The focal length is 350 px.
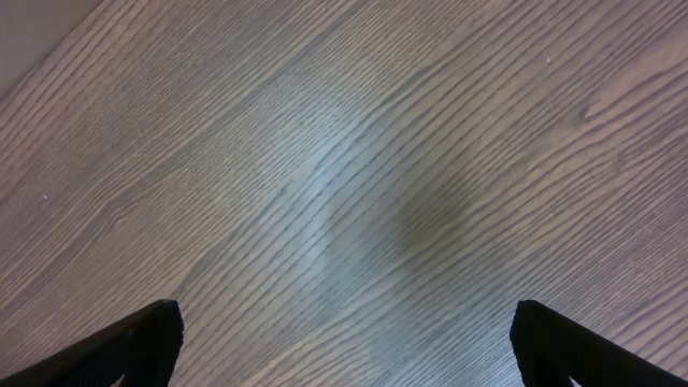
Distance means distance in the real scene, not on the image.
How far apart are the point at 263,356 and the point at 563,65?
0.379 meters

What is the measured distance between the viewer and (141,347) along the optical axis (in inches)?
3.08

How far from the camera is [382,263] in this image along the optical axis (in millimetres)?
319

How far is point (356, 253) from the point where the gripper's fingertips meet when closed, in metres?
0.228

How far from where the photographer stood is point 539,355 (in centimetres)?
8.2

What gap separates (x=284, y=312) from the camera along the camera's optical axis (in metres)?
0.329

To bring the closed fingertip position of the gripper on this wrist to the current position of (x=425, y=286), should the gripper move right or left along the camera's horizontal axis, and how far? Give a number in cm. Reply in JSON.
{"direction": "right", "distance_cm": 7.7}

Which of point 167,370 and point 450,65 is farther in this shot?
point 450,65

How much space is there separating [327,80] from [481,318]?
0.257 m

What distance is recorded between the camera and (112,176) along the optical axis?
339mm

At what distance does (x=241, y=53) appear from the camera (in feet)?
1.061

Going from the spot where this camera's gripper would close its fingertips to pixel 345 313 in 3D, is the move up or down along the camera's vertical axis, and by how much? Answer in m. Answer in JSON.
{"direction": "down", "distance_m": 0.078}

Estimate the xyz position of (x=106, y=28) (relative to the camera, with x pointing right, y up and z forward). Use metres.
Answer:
(-0.226, 0.158, 0.334)

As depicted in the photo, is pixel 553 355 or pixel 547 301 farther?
pixel 547 301

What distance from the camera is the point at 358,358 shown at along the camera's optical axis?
32.4 centimetres

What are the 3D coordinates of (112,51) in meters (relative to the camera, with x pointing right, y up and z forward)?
(-0.221, 0.136, 0.334)

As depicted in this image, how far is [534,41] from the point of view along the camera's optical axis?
0.301 m

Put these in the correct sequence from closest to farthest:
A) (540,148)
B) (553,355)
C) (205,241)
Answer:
(553,355), (540,148), (205,241)

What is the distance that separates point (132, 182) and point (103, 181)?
3.1 centimetres

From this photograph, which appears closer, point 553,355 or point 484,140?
point 553,355

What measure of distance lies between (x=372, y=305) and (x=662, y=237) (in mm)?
258

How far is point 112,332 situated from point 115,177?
0.321 meters

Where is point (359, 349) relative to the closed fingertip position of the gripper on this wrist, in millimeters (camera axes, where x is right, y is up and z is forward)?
(18, -112, 229)

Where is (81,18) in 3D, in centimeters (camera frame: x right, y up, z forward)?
(-25.2, 16.8, 33.5)

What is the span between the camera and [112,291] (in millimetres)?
343

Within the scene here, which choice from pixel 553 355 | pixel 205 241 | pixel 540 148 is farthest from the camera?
pixel 205 241

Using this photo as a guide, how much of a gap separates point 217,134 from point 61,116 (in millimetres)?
162
